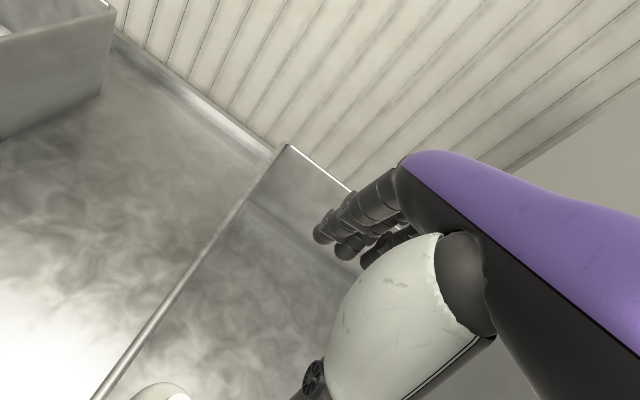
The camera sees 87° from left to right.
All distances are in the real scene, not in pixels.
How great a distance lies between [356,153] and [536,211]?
234.4cm

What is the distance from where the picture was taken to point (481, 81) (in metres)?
1.924

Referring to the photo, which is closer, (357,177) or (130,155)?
(130,155)

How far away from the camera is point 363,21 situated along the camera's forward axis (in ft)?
6.228

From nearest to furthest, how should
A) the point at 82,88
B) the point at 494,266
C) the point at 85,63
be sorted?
the point at 494,266 → the point at 85,63 → the point at 82,88

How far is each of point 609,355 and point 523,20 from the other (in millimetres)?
2112

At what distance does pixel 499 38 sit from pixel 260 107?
1507 millimetres

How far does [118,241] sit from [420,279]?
0.739m

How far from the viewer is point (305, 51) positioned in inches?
81.98

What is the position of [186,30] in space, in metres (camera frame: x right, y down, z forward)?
(-0.866, -1.099, 2.202)

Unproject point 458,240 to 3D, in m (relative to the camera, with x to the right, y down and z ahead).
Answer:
(0.051, 0.015, 0.125)

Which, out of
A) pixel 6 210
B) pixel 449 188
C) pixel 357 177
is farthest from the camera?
pixel 357 177

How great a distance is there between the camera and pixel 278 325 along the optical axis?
80.4cm

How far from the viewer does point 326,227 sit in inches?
12.40

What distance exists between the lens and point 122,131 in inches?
33.71

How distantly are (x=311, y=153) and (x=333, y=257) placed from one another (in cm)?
157.7

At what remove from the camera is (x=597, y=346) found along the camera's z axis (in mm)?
74

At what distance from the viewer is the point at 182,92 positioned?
1021mm

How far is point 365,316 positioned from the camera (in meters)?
0.132

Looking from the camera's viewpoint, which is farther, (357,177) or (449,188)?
(357,177)

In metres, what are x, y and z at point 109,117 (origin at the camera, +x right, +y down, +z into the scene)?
(-0.531, -0.208, 0.857)

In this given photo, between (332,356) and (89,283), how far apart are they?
65.6 cm

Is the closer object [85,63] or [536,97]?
[85,63]
